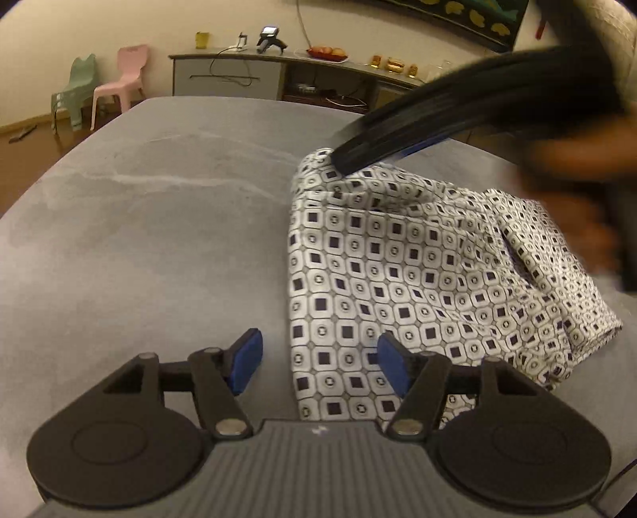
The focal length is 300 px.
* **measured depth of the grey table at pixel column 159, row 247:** 20 centimeters.
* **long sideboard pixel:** column 279, row 76
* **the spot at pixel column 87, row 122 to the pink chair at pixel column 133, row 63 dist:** 51 centimeters.
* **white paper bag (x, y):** Not found.
